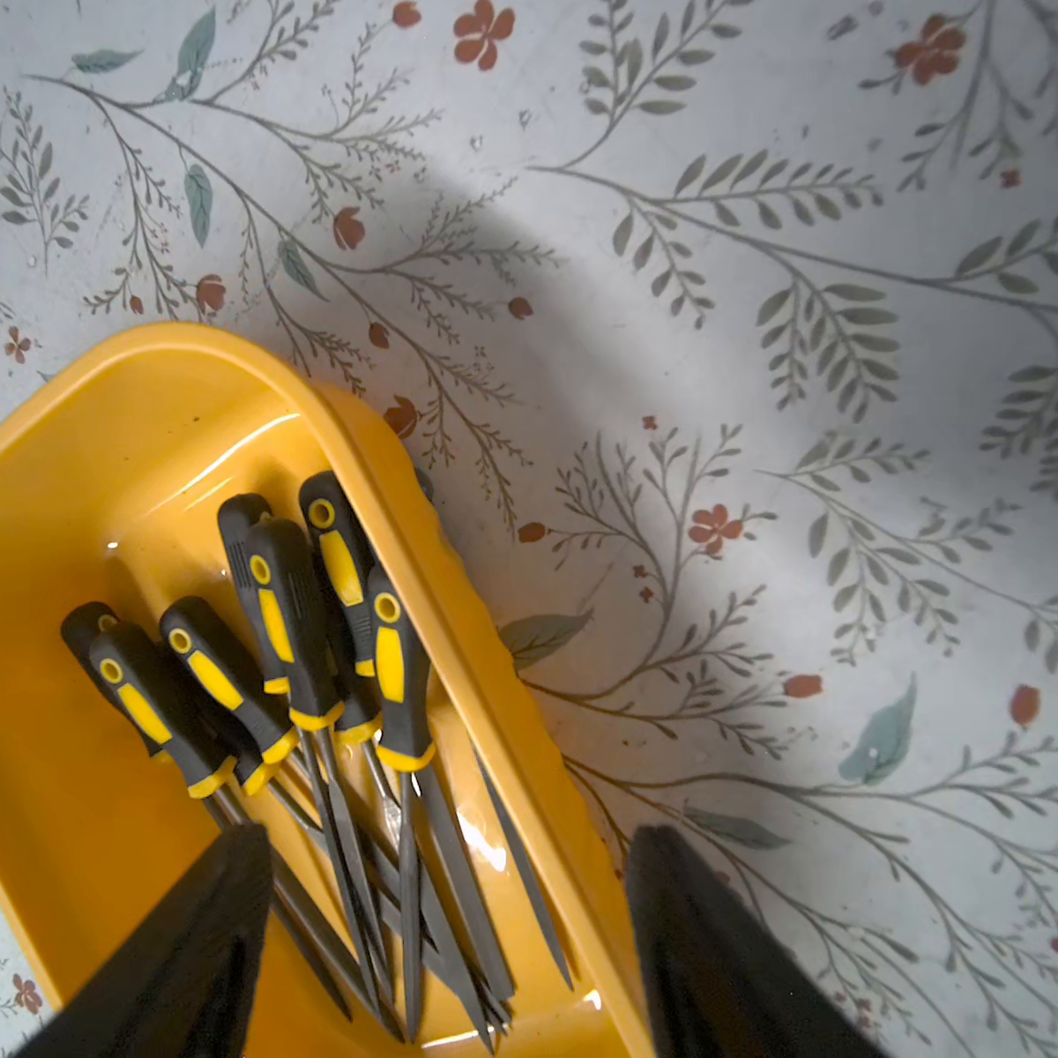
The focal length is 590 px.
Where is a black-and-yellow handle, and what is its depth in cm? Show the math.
Pixel: (130, 663)
Opposite edges: (102, 631), (225, 781)
Span in the image = sqrt((225 - 102)^2 + (781 - 631)^2) = 194 px
Real span ≈ 6.2 cm
Distance = focal length * real span / span in the image = 590 * 6.2 / 194 = 18.9 cm
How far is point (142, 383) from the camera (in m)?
0.16
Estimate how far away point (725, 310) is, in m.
0.16
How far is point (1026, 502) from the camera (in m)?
0.15
